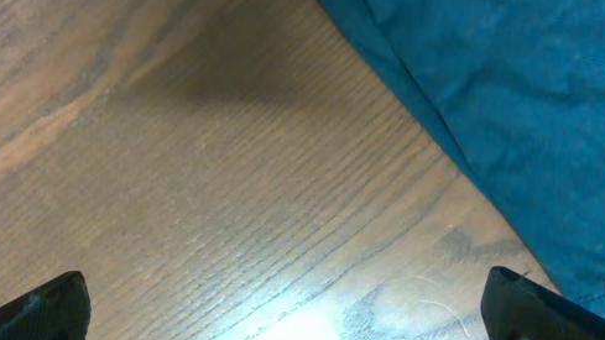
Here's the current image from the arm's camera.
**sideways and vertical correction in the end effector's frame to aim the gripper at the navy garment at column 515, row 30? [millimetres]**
It's 133 millimetres right and 43 millimetres up.

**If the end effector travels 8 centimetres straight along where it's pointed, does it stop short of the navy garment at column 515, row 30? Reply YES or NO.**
YES

